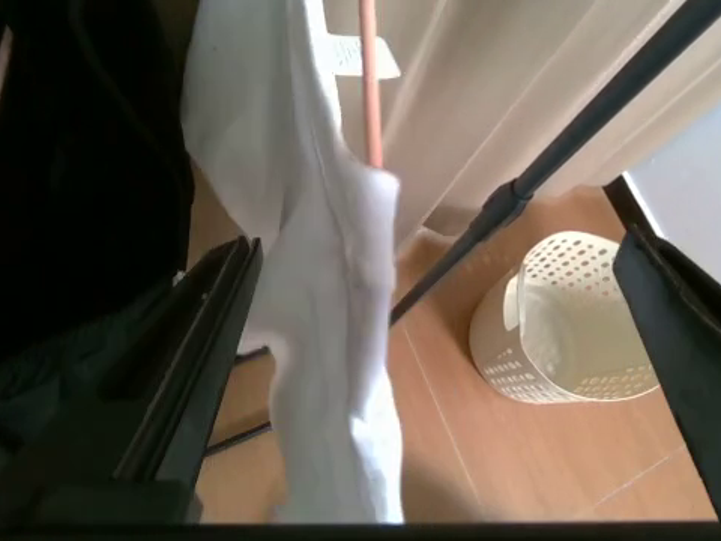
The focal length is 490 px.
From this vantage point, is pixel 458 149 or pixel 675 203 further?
pixel 675 203

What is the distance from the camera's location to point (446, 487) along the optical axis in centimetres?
111.6

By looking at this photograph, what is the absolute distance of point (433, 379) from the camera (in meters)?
1.20

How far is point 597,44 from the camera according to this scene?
0.62 meters

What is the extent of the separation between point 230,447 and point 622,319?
3.130ft

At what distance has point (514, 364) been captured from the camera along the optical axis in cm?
102.0

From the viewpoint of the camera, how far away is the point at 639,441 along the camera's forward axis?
1.24 meters

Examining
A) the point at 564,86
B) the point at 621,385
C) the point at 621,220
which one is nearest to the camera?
the point at 564,86

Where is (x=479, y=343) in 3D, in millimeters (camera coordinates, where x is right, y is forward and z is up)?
(292, 1167, -178)

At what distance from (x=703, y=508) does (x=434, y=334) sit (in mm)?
853

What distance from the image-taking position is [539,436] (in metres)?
1.20

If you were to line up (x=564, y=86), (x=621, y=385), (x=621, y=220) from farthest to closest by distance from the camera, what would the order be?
(x=621, y=220) → (x=621, y=385) → (x=564, y=86)

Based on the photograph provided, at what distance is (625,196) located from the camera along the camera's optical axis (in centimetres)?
144.2

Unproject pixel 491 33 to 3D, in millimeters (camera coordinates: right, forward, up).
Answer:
(150, 543, 271)

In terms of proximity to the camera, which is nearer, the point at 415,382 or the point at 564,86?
the point at 564,86

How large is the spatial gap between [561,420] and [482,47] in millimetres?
1008

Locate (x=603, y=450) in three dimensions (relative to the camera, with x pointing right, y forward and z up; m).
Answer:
(0.633, 1.214, -0.470)

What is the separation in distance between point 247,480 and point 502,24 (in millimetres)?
961

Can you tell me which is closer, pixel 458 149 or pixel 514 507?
pixel 458 149

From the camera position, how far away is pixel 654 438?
1251mm

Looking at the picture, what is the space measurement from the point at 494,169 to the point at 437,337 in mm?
483

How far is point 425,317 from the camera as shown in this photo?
125.5cm

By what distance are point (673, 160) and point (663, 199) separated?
12.3 centimetres
